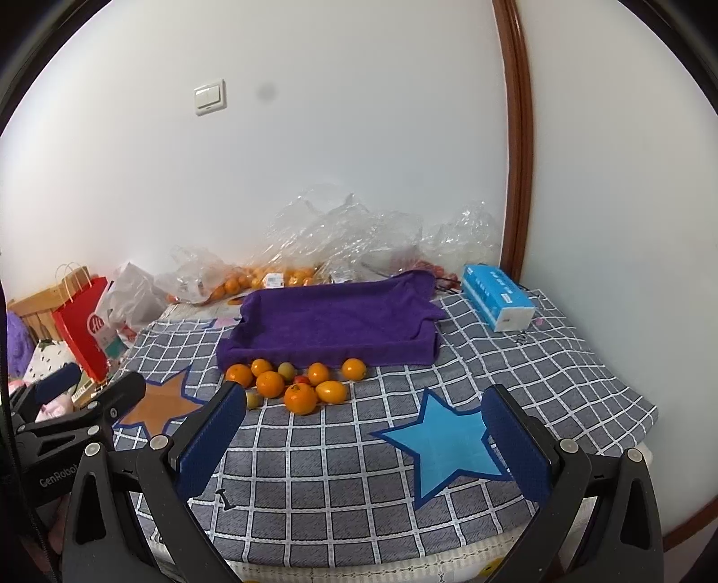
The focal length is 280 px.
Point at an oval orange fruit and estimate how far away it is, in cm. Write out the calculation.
Position in the image: (300, 397)
Edges: (283, 399), (317, 399)
Apparent size = 317 - 283 = 34 px
Physical size ≈ 4.4 cm
Depth = focal length × physical size / apparent size = 280 × 4.4 / 34 = 36.2 cm
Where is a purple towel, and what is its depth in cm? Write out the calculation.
Position in the image: (377, 322)
Edges: (239, 323), (445, 317)
Apparent size = √((445 - 239)² + (323 - 317)²) = 206 px
Physical size ≈ 36.5 cm
Depth = focal length × physical size / apparent size = 280 × 36.5 / 206 = 49.6 cm
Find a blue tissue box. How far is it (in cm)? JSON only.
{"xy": [497, 298], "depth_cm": 44.7}
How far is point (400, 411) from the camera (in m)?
0.340
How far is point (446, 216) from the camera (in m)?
0.687
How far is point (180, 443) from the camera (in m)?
0.064
